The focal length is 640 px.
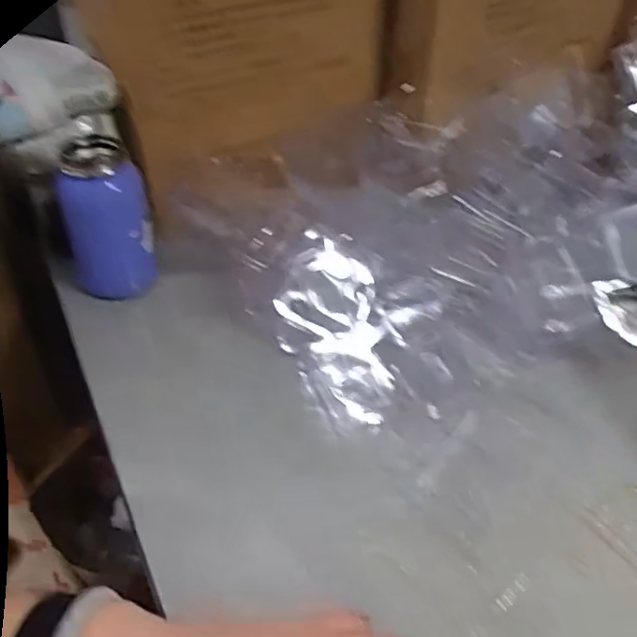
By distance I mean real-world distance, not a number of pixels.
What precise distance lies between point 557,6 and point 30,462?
80.2cm

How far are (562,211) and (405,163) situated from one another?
18.5 cm

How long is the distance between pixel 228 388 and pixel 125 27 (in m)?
0.340

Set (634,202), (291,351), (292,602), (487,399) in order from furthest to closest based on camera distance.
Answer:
(634,202)
(291,351)
(487,399)
(292,602)

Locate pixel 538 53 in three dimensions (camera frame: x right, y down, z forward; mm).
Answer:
(264, -318, 770)

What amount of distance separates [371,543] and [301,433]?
0.359ft

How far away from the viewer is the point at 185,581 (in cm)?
41.5

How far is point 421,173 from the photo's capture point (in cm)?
63.7

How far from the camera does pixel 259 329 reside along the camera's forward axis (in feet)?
1.912

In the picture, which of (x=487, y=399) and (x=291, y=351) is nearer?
(x=487, y=399)

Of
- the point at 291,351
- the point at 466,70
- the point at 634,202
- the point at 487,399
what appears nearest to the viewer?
the point at 487,399

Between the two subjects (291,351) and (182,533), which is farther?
(291,351)

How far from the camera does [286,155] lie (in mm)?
704

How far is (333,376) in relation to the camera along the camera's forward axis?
0.541m

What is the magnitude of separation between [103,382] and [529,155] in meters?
0.484

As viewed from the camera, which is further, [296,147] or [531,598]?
[296,147]

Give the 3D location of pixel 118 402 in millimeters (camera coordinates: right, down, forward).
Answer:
(-168, 70, 539)

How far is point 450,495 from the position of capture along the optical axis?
0.464 meters

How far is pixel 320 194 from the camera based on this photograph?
2.218 feet

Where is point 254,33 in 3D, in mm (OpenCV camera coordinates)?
(-62, -275, 618)

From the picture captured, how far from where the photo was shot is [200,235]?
26.25 inches

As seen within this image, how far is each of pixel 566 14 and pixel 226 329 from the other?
0.535m

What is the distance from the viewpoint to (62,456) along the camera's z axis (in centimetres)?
77.3
